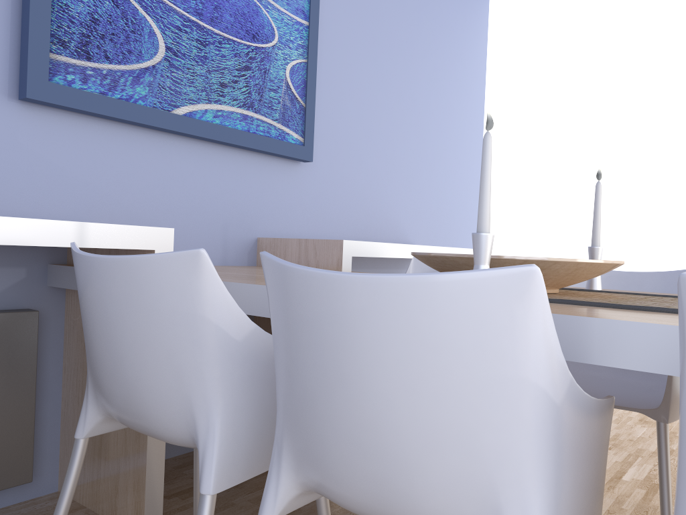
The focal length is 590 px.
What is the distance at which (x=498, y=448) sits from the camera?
2.30ft

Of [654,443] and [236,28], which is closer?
[236,28]

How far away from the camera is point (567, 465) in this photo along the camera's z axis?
0.75 m

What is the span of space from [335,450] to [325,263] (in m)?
1.50

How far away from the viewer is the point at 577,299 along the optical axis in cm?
121

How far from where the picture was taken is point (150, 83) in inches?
78.9

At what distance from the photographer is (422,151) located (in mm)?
3578

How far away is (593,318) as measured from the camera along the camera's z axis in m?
0.85

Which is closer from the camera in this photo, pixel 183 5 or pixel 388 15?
pixel 183 5

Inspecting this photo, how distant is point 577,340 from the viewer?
2.83ft

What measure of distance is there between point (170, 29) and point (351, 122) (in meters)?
1.15

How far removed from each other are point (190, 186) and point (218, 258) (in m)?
0.31

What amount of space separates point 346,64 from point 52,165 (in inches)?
63.0

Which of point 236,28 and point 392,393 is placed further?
point 236,28

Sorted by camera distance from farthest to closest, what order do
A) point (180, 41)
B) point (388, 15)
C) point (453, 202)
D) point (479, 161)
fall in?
point (479, 161) > point (453, 202) > point (388, 15) > point (180, 41)

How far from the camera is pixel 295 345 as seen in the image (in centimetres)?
85

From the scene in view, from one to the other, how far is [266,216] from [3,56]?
115 centimetres

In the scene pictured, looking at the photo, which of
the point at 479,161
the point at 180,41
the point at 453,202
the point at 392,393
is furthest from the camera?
the point at 479,161

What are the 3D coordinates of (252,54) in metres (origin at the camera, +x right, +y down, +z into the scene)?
(-0.36, -0.81, 2.36)

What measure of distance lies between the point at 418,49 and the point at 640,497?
8.46 ft

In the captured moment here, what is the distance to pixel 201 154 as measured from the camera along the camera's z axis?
89.5 inches

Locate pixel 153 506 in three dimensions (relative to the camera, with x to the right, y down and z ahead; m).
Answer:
(-0.52, 0.68, 1.62)

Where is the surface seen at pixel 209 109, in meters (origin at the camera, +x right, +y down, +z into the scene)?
(-0.50, -0.55, 2.21)
